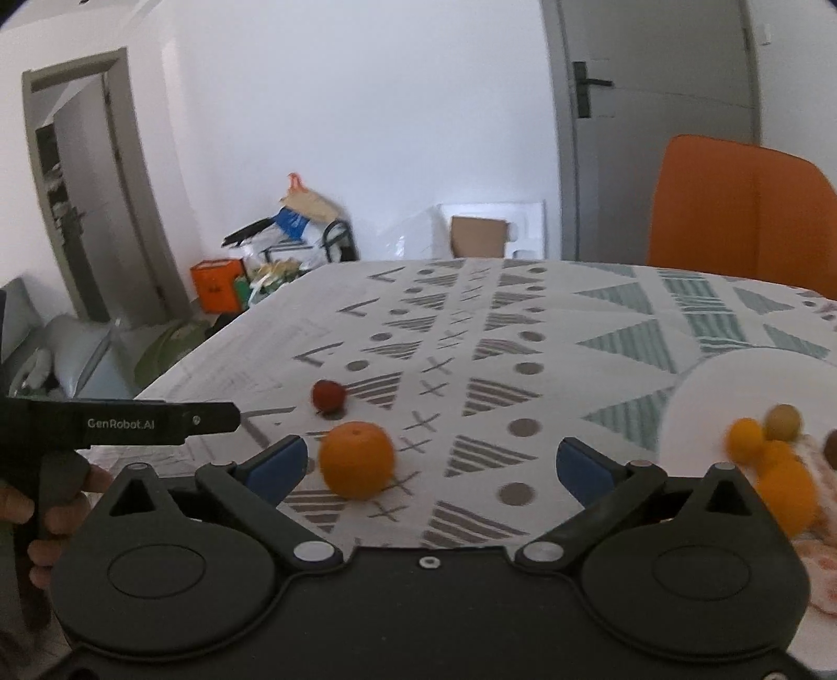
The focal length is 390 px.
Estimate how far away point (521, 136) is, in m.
1.347
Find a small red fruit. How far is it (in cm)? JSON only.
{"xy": [328, 396], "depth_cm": 24.9}
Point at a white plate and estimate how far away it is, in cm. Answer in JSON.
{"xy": [717, 382], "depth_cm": 17.6}
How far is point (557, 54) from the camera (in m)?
1.100
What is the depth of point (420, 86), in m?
1.350
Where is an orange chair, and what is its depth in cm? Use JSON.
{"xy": [743, 210], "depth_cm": 47.7}
